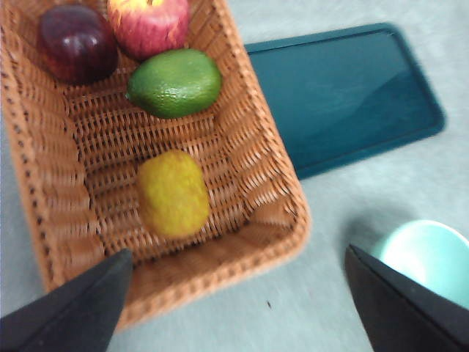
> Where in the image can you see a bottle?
not in this picture
> Point to a wicker basket.
[250, 160]
> Where in the image can you see a dark purple fruit?
[78, 43]
